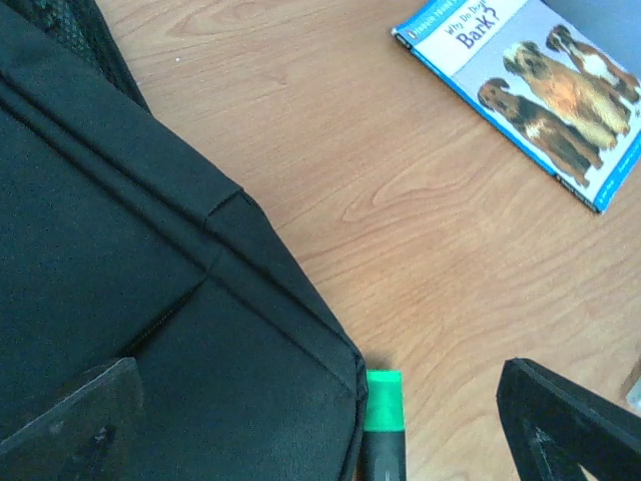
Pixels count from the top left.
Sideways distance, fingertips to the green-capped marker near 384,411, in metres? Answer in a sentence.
The left-right offset of the green-capped marker near 384,411 with respect to the end effector is 0.037 m right.
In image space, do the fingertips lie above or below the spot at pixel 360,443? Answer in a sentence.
The fingertips appear above the spot at pixel 360,443 in the shot.
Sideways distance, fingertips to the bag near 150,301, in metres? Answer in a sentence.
The left-right offset of the bag near 150,301 with respect to the end effector is 0.077 m left.
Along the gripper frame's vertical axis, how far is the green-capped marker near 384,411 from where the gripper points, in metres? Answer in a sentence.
The up/down move of the end effector in its own frame that lines it up with the green-capped marker near 384,411 is 0.108 m down.
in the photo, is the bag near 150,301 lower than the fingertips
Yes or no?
No.
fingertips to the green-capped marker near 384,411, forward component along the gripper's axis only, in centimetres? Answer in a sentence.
The axial distance from the jaws to the green-capped marker near 384,411 is 8.8 cm.
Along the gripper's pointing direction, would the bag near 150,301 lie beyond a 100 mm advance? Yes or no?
no
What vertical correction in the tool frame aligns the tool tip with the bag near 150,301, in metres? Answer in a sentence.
For the arm to point straight at the bag near 150,301, its up/down shift in the gripper's own frame is 0.028 m down.
